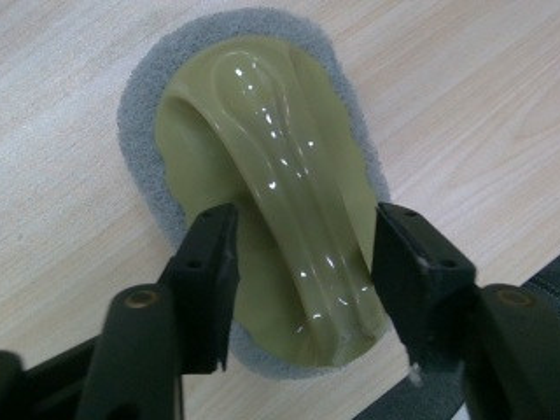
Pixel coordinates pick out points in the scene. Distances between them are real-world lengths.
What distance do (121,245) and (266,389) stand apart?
93mm

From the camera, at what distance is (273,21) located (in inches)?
4.85

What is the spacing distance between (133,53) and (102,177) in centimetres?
4.5

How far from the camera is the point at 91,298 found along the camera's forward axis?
14.5cm

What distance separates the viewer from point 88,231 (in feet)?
0.457

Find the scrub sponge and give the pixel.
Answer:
(266, 165)

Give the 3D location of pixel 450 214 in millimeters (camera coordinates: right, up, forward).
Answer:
(79, -2, 178)

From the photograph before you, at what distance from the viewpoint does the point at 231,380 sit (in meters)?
0.169

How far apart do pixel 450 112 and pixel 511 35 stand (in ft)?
0.137

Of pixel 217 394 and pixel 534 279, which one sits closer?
pixel 217 394

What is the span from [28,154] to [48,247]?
34mm

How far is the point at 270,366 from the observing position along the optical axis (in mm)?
162

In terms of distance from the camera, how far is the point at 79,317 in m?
0.146

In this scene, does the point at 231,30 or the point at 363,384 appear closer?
the point at 231,30

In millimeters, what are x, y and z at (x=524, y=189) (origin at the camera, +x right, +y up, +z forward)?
(118, 10, 185)

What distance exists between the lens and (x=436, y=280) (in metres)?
0.070

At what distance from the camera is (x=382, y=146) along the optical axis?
6.35 inches

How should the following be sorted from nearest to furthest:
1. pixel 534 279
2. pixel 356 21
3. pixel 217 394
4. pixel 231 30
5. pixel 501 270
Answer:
pixel 231 30 → pixel 356 21 → pixel 217 394 → pixel 501 270 → pixel 534 279

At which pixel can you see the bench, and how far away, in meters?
(13, 158), 0.127 meters
